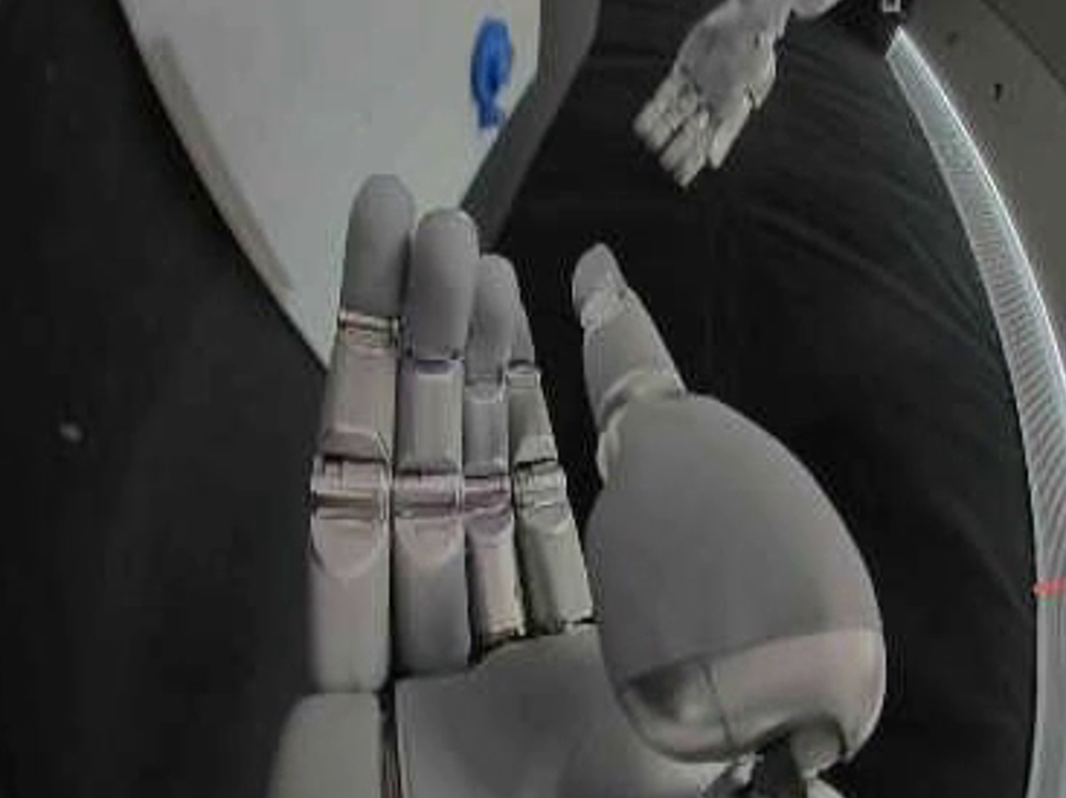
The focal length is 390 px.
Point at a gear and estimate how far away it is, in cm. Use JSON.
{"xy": [489, 73], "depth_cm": 25.6}
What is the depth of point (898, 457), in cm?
77.2
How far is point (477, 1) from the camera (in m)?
0.216
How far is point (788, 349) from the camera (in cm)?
84.4
